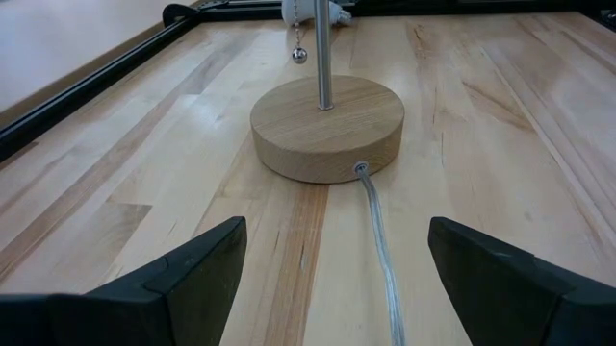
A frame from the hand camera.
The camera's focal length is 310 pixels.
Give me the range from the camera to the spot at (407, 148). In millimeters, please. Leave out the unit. 288
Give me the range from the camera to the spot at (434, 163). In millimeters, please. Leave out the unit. 269
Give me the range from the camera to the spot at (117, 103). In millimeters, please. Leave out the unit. 401
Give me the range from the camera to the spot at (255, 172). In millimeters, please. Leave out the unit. 276
